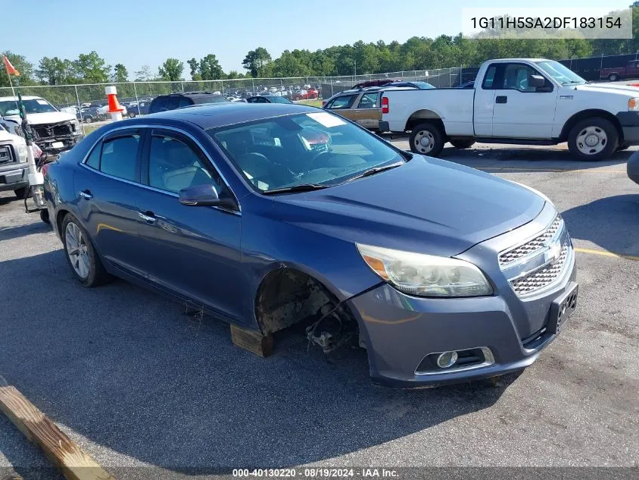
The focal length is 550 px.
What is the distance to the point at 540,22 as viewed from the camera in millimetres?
19818

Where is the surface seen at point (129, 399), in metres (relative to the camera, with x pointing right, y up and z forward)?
(-1.20, -1.01, 3.47)

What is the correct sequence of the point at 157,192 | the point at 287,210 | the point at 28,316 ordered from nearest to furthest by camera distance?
the point at 287,210 → the point at 157,192 → the point at 28,316

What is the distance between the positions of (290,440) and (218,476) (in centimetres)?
42

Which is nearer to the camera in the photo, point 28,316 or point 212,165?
point 212,165

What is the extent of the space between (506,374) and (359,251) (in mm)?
1195

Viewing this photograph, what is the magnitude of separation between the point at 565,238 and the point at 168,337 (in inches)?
116

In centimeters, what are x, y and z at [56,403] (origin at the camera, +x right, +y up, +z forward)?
(-168, -104, 350)

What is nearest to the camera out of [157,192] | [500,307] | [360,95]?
[500,307]

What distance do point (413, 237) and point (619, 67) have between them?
51922 millimetres

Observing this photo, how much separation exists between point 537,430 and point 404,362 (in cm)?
78

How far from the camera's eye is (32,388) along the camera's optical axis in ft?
12.2

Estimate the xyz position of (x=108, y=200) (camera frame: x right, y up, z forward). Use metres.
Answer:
(-1.77, 0.33, 4.62)

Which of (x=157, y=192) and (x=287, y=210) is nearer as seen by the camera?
(x=287, y=210)

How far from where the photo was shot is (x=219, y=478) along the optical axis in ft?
8.95

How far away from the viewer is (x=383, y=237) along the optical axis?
9.75 ft

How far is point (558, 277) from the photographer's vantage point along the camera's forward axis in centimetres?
316

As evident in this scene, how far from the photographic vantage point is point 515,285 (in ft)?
9.51

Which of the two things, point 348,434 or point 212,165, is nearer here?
point 348,434

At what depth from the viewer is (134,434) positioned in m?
3.12

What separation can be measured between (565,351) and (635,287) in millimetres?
1357

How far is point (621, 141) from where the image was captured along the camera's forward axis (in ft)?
31.8

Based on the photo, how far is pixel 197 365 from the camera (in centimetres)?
383
